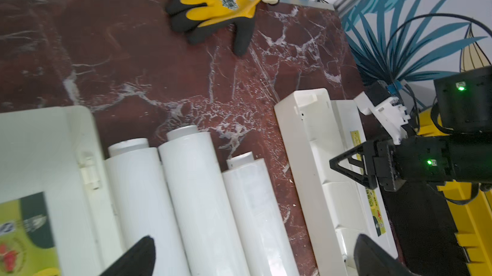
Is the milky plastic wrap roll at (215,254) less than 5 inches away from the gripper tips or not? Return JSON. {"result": false}
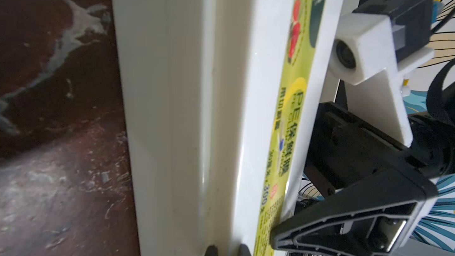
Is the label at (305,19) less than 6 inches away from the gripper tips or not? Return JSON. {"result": true}
